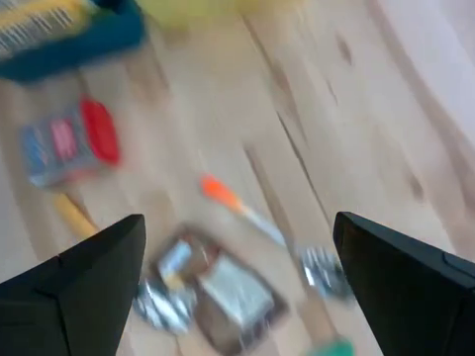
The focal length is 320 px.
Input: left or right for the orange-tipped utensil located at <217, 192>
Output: left
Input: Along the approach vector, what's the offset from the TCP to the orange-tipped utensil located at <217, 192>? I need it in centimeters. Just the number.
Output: 19.3
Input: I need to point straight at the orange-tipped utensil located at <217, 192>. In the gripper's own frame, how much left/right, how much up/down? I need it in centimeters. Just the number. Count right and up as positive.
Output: (-1.1, -7.0)
